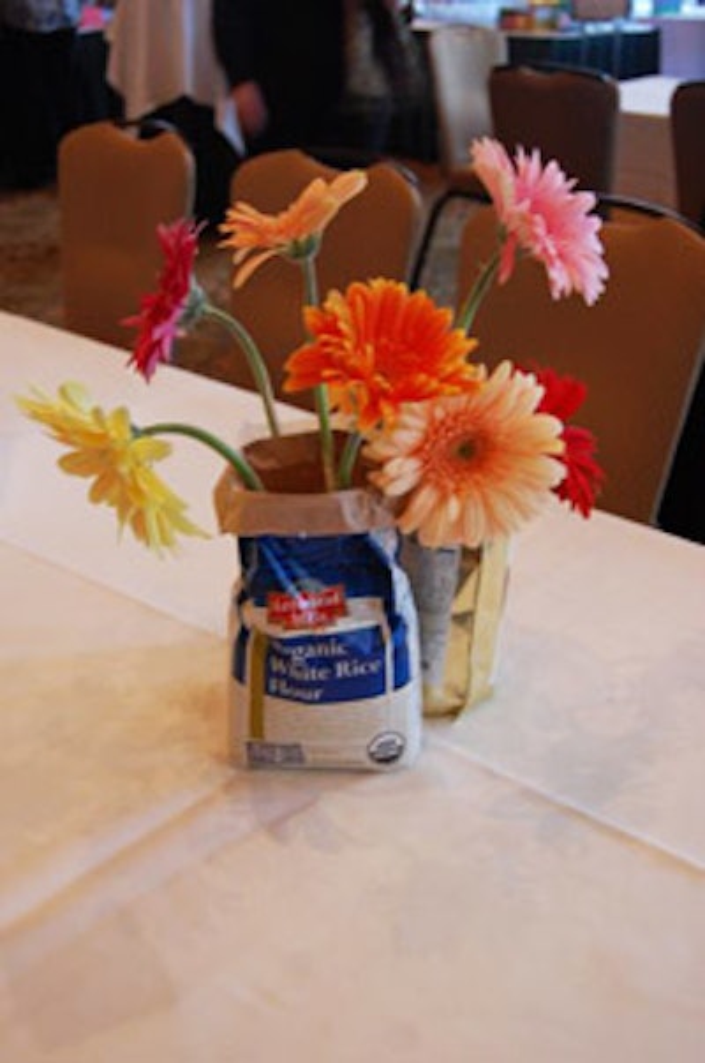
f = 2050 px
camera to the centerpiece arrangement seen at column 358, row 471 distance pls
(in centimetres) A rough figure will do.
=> 114
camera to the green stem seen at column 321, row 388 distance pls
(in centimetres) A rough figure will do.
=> 111
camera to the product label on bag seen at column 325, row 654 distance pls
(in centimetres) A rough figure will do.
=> 112
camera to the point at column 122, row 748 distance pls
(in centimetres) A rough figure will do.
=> 122
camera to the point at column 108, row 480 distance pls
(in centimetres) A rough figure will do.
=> 109
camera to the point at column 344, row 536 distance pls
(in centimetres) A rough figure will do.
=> 110
